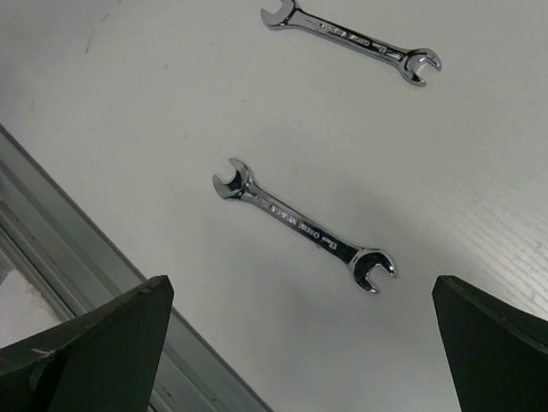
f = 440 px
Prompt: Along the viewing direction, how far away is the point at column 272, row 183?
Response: Approximately 331 mm

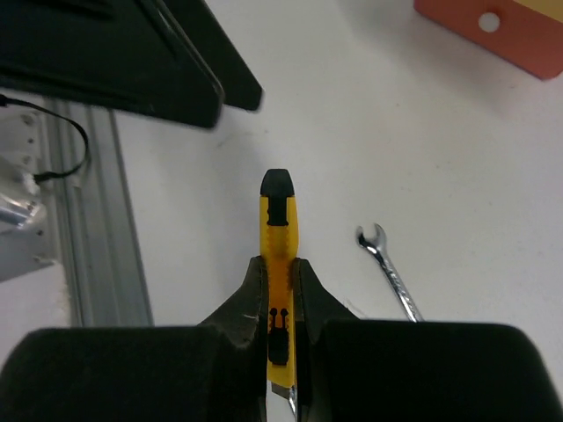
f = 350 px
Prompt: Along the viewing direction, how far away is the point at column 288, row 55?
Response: Approximately 426 mm

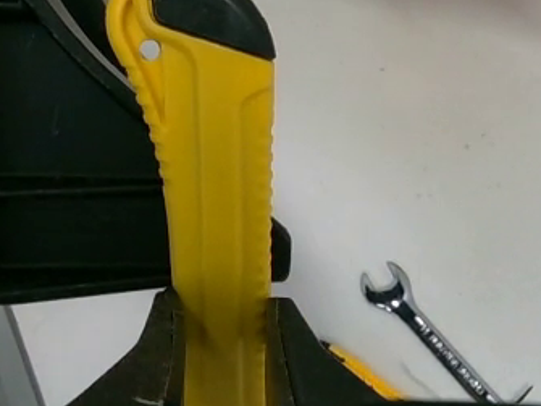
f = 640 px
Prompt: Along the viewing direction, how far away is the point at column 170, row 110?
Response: Approximately 129 mm

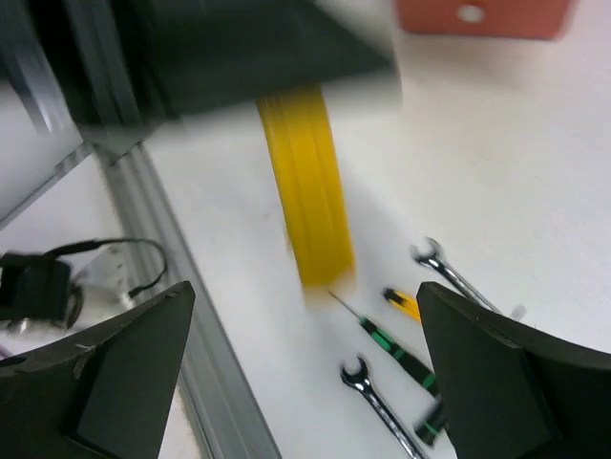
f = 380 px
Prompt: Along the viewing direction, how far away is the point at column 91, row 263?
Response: Approximately 537 mm

